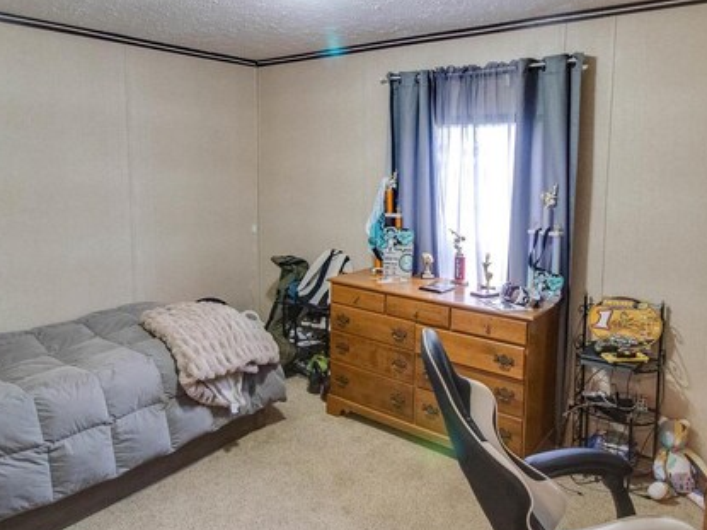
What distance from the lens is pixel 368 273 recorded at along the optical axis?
3.49 m

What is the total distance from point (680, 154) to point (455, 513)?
1.96m

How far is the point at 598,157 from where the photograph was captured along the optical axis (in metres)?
2.78

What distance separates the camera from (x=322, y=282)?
12.8 feet

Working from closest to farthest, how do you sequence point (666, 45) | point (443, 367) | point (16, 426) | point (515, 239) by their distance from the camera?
1. point (443, 367)
2. point (16, 426)
3. point (666, 45)
4. point (515, 239)

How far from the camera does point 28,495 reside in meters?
2.14

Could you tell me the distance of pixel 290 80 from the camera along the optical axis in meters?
4.08

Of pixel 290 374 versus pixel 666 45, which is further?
pixel 290 374

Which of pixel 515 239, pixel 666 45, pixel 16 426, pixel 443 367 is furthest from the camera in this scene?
pixel 515 239

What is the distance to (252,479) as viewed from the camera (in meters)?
2.74

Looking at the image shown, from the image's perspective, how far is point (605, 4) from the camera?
2.56 m

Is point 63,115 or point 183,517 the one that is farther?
point 63,115

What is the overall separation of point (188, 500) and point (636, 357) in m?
2.17

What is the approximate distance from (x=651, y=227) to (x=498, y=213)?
0.80 m

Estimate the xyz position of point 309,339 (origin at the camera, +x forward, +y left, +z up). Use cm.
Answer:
(398, 32, -53)

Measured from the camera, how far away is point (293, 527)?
2396mm

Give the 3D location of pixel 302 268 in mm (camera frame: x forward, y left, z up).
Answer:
(4132, 382, -19)

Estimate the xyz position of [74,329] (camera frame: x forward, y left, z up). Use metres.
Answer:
(3.05, 1.53, -0.35)

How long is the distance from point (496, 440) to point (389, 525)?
120 centimetres

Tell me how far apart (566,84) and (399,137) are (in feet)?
3.45

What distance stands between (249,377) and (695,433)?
7.38 ft

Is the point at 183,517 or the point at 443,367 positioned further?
the point at 183,517

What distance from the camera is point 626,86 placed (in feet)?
8.71
